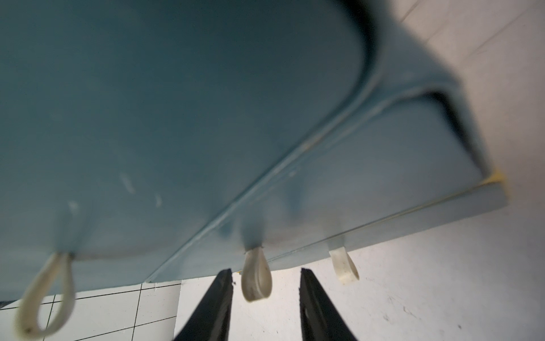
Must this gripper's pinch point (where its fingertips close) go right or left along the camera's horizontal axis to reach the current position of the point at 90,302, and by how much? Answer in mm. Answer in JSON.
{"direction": "left", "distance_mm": 426}

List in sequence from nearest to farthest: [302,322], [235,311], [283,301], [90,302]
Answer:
[302,322], [283,301], [235,311], [90,302]

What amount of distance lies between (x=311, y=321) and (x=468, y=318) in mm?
110

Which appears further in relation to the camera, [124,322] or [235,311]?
[124,322]

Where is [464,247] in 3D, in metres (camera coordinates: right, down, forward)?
(0.125, 0.045, 0.119)

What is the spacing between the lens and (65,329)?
16.93 inches

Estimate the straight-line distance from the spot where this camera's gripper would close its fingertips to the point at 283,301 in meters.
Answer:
0.164

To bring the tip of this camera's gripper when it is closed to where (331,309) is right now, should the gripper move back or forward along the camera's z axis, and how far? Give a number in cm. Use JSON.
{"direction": "back", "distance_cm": 2.7}

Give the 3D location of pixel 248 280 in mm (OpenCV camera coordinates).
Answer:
(-9, 52, 97)

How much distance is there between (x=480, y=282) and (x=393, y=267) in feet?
0.150

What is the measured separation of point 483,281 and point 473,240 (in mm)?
21

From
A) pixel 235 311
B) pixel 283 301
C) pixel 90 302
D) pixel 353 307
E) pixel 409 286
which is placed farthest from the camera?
pixel 90 302

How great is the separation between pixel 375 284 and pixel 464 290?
0.053m

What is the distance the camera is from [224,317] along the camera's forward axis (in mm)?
74

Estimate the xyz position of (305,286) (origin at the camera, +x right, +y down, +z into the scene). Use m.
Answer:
(0.018, 0.047, 0.084)

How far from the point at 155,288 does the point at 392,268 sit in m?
0.625

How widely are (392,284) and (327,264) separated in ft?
0.190

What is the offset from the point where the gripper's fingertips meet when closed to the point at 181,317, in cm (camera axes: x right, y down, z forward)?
(-21.7, 30.3, 39.8)

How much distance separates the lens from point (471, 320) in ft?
0.365

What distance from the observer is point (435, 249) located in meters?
0.130

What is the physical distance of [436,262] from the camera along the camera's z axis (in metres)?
0.128

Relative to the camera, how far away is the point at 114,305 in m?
0.489

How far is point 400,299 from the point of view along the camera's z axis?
0.139 m

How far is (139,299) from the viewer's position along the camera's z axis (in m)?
0.520

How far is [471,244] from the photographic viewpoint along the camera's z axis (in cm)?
11.7

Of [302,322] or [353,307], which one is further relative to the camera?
[353,307]
